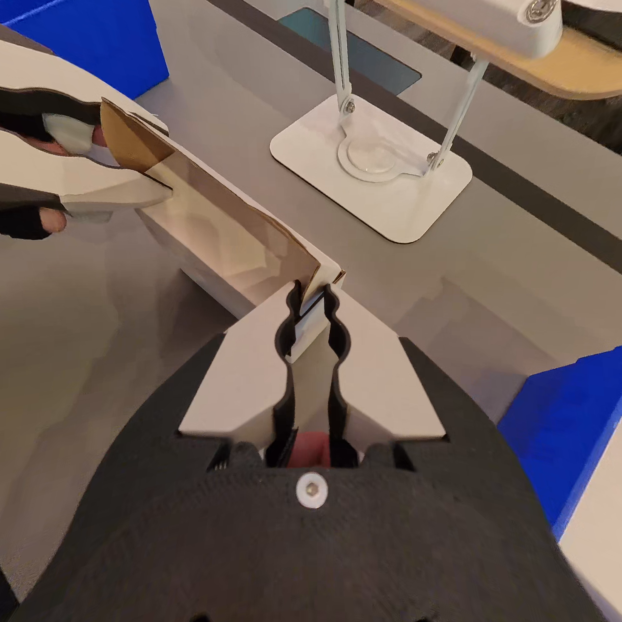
As for point (346,168) and point (535,337), the farther away is point (346,168).
The camera sees point (98,447) at a depth of eight inches.
Measured from the camera, point (159,348) is nine inches away.
Given point (500,255) and point (256,381), the farther one from the lens is point (500,255).
